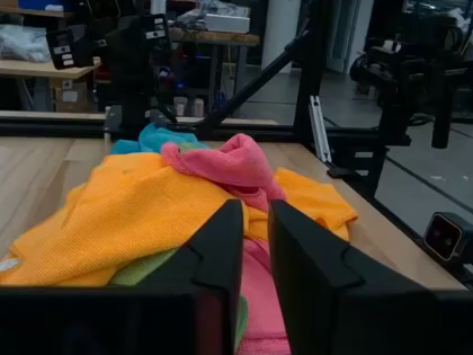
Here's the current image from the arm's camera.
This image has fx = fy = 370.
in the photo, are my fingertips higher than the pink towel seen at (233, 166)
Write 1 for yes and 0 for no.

0

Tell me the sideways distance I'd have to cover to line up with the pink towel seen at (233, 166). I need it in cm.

0.5 cm to the left

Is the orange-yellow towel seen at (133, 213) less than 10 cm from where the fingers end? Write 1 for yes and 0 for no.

0

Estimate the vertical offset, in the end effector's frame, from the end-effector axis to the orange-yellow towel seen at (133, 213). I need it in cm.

9.9 cm down

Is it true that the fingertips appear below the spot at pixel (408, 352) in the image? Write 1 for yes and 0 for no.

0

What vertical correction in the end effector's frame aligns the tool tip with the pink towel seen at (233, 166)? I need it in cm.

8.1 cm down

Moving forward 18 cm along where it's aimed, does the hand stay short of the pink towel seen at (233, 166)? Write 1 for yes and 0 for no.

1

